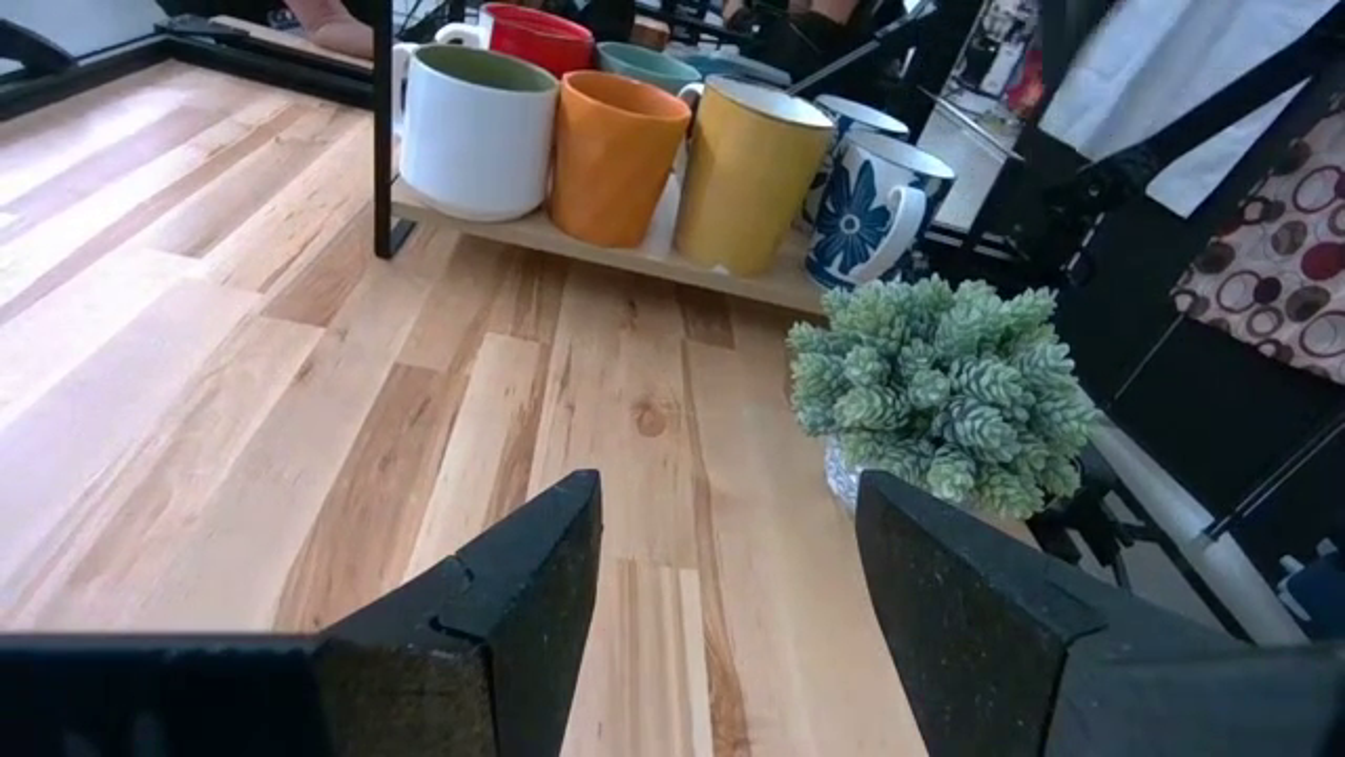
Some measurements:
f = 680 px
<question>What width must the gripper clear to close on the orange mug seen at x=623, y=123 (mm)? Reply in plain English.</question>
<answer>My estimate is 78 millimetres.</answer>
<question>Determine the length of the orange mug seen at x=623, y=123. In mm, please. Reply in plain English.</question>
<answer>118 millimetres.</answer>
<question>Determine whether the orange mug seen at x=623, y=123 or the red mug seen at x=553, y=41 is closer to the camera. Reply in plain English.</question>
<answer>The orange mug is nearer.</answer>
